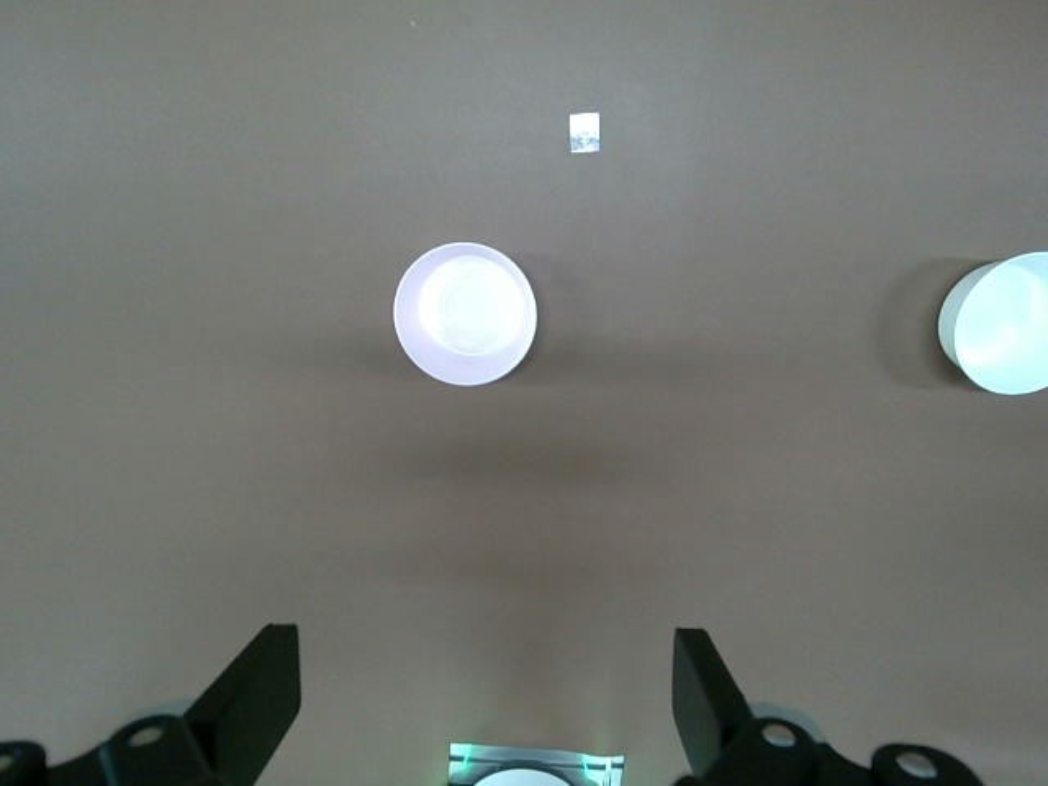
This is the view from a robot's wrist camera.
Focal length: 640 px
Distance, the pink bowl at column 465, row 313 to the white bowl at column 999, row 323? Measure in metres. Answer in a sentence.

They're about 0.469 metres apart.

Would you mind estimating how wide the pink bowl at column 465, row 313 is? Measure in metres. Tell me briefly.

Probably around 0.124 metres.

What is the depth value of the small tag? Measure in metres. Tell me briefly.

Maybe 0.526 metres.

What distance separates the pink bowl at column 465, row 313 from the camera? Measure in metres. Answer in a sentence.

I'd estimate 0.564 metres.

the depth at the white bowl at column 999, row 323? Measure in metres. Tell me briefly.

Estimated at 0.551 metres.

